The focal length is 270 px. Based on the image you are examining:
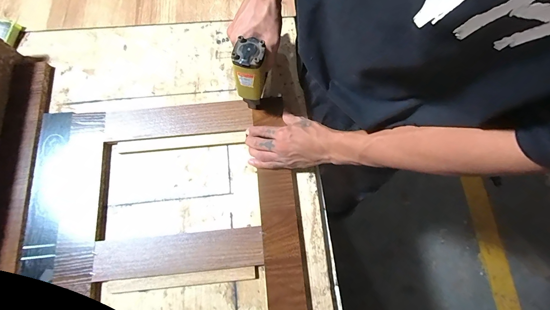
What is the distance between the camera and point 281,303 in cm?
41.3

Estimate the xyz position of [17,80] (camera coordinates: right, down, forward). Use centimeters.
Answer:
(-50.8, -14.8, 53.3)

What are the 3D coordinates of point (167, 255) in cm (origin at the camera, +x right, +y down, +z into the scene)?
(-17.3, 16.1, 43.5)

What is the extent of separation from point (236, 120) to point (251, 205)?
158 millimetres

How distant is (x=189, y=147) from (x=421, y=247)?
1.220 meters

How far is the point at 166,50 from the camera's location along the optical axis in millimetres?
561

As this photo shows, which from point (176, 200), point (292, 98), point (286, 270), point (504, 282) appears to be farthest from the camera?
point (504, 282)

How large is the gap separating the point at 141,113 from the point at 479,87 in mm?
503

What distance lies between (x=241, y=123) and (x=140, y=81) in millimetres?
227

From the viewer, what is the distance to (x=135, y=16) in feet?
1.911

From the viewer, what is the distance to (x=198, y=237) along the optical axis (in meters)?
0.445

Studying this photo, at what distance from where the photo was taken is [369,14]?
24.4 centimetres

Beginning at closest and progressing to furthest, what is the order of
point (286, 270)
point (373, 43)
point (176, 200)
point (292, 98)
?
1. point (373, 43)
2. point (286, 270)
3. point (176, 200)
4. point (292, 98)

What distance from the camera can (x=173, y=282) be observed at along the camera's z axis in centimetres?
43.0

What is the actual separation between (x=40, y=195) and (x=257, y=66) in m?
0.425

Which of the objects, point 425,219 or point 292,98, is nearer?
point 292,98

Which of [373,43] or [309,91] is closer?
[373,43]

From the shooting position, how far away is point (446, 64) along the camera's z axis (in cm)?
22.8

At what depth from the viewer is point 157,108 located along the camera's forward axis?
0.507 metres

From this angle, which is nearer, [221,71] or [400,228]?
[221,71]

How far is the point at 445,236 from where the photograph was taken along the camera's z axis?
1256 millimetres

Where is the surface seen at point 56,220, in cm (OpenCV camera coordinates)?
(-36.1, 10.8, 44.7)

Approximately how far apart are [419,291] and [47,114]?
56.86 inches
